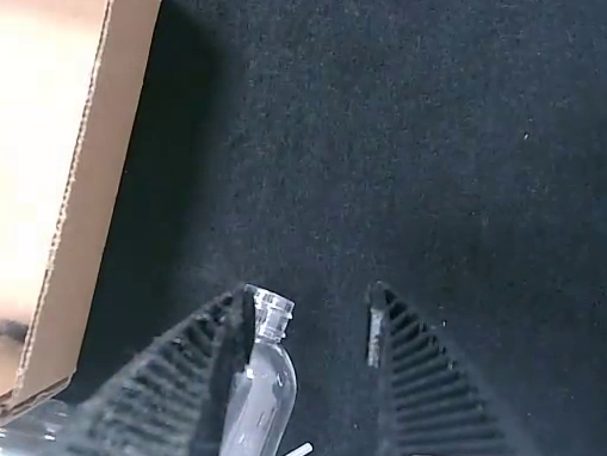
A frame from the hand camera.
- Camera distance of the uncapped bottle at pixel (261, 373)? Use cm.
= 19.1
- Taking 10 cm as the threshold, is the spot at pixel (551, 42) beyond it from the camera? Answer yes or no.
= yes
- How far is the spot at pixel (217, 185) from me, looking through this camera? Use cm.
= 20.2
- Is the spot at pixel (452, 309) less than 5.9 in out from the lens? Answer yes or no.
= no
